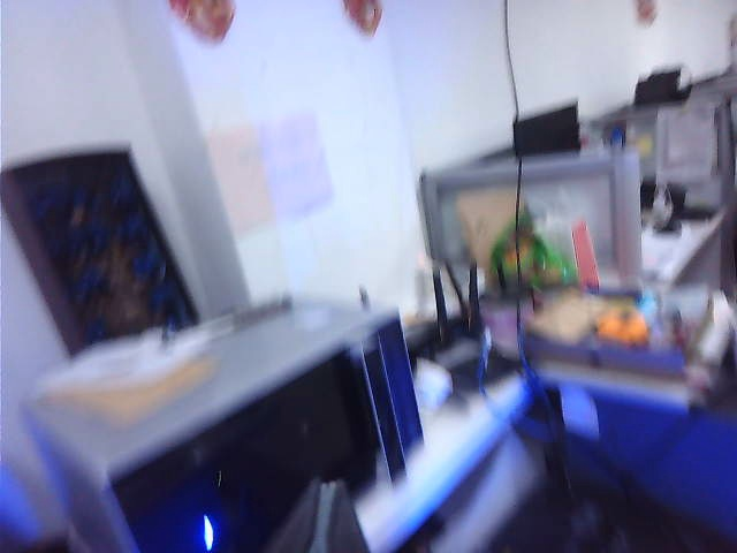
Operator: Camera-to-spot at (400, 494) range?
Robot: 82.0 cm
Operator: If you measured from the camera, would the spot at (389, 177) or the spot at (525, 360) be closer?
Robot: The spot at (525, 360)
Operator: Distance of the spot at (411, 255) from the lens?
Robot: 148.1 cm
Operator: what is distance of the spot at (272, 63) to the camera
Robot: 109.7 cm
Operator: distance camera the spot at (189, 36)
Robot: 97.3 cm
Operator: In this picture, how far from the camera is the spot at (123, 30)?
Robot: 104.3 cm
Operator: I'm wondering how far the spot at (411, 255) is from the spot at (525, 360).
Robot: 51.8 cm
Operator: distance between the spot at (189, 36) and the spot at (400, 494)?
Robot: 88.8 cm
